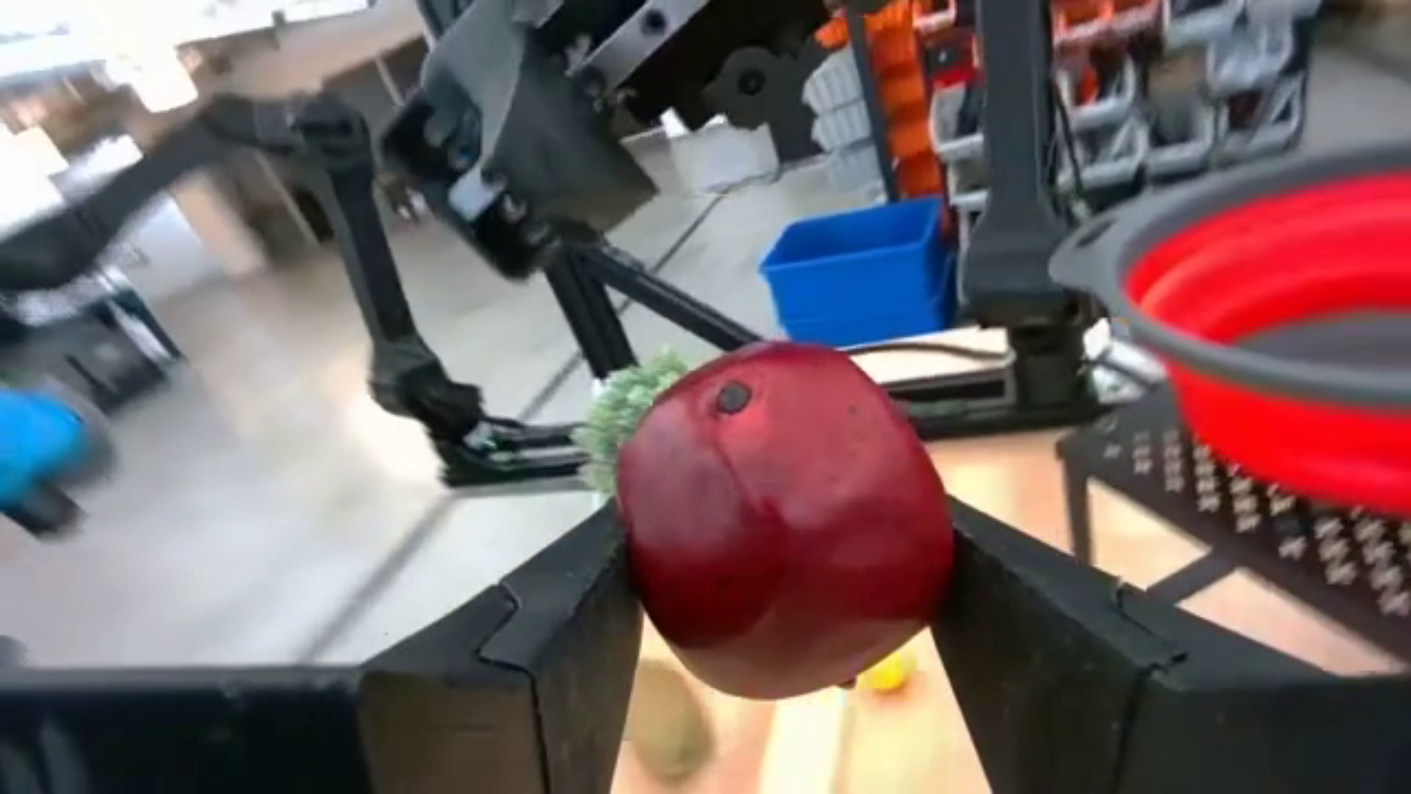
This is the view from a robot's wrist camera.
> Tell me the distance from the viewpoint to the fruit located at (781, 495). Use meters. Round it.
I'd estimate 0.08 m.
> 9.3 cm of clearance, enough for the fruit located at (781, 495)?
Yes.
